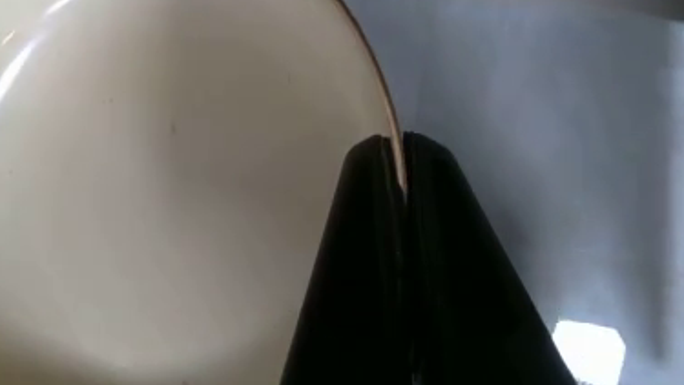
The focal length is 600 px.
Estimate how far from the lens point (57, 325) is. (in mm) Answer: It's roughly 190 millimetres from the lens.
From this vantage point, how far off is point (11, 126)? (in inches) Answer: Close to 7.4 inches.
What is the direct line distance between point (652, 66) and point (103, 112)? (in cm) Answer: Somewhere around 62.2 centimetres.
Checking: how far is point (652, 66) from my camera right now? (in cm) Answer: The depth is 63.9 centimetres.
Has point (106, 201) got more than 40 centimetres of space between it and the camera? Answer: Nope
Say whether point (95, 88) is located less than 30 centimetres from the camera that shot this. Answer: Yep
